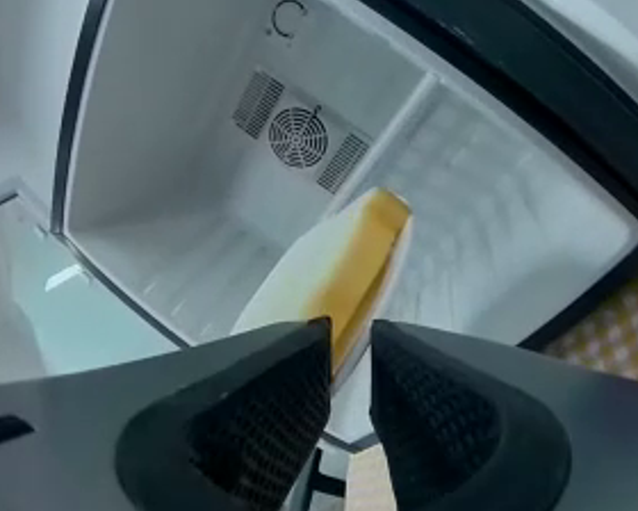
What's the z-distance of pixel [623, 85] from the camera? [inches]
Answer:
It's roughly 3.8in from the lens.
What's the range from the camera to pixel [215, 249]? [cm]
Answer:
Estimated at 47.2cm.
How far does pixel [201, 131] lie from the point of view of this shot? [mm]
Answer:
Estimated at 456mm.
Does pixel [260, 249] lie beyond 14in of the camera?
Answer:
Yes.
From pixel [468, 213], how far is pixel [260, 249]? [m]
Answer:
Best guess: 0.295m.
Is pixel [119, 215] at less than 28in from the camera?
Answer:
Yes.
